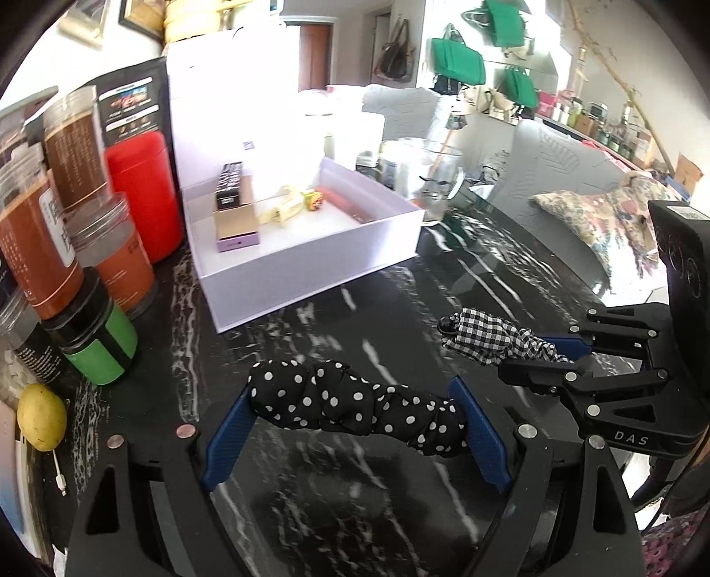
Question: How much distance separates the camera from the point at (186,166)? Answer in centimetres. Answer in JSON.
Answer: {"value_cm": 29.4}

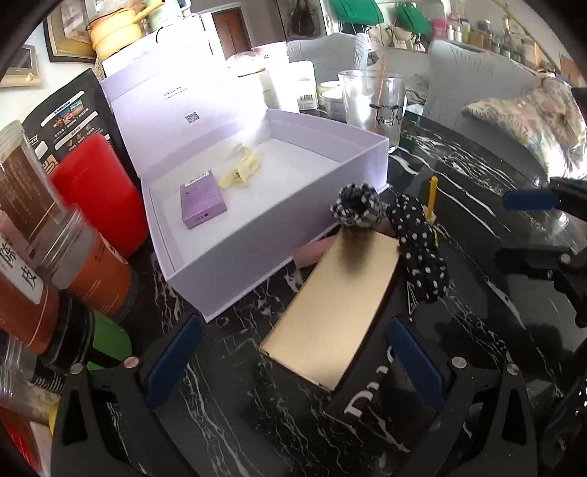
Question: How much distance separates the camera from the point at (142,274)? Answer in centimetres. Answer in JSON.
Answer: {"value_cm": 21.0}

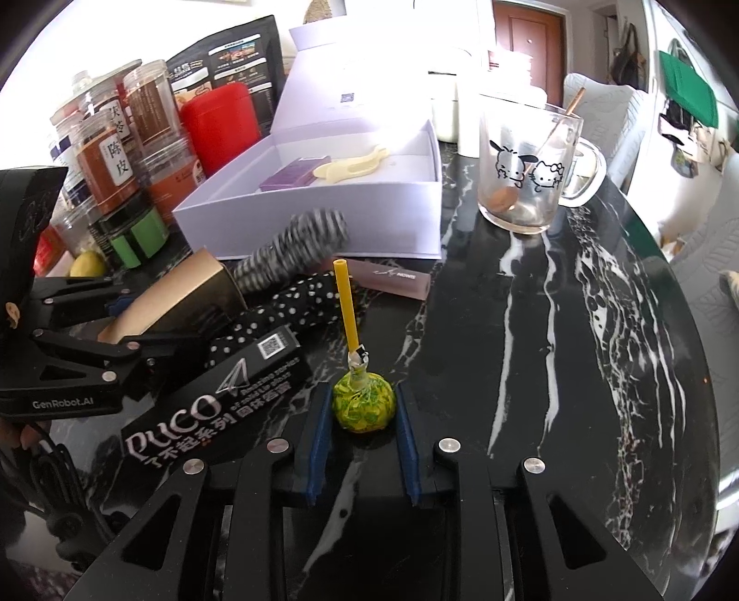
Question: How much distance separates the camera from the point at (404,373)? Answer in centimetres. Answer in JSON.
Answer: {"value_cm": 14.2}

